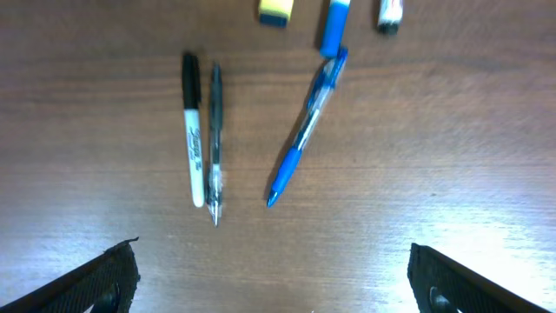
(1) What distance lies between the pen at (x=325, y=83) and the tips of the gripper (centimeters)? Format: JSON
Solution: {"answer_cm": 16.6}
